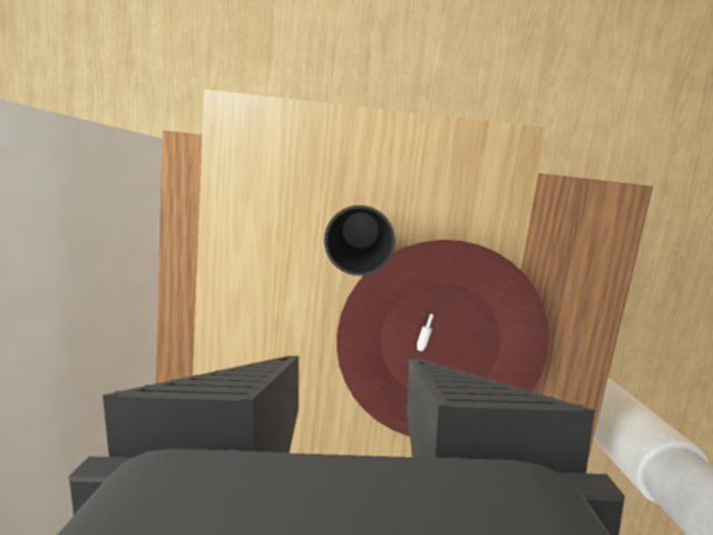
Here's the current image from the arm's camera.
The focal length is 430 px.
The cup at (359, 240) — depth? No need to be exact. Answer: 51 cm
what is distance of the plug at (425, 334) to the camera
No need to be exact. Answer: 51 cm
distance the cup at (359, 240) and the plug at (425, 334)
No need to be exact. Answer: 14 cm
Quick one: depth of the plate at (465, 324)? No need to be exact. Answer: 52 cm
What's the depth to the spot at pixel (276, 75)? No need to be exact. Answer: 124 cm
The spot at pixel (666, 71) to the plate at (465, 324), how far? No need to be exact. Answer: 120 cm
